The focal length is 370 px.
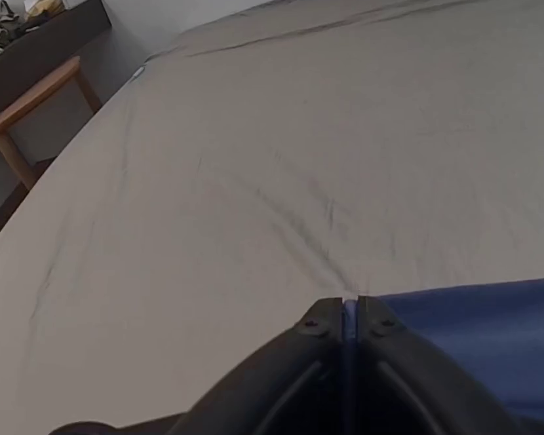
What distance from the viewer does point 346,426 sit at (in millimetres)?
96

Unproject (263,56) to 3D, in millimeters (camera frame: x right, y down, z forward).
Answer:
(-27, -338, 743)

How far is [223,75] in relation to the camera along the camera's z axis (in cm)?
73.5

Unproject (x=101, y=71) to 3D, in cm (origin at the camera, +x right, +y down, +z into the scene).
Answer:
(-73.0, -55.8, 137.8)

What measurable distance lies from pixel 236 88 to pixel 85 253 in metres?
0.399

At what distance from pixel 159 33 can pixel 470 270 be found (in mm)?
1304

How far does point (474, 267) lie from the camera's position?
0.276 m

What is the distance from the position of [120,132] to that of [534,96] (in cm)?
72.2

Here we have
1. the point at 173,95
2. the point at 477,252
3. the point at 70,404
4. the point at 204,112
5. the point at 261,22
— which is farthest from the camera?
the point at 261,22

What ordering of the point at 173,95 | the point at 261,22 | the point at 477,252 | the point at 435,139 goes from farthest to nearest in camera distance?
the point at 261,22
the point at 173,95
the point at 435,139
the point at 477,252

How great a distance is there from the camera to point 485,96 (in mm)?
412

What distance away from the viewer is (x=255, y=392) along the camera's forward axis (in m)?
0.073

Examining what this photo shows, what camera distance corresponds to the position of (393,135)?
426 mm

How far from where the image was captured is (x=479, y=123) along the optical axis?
1.265ft

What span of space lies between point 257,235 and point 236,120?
0.849ft

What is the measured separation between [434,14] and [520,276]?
25.07 inches

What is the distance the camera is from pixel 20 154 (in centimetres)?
86.3

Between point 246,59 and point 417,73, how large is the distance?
39.9 centimetres

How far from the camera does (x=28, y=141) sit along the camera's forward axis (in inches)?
68.09

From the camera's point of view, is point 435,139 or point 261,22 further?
point 261,22

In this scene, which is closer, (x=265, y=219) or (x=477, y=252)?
(x=477, y=252)

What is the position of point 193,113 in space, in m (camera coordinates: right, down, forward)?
(-0.146, -0.183, 0.653)

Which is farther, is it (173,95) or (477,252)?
(173,95)
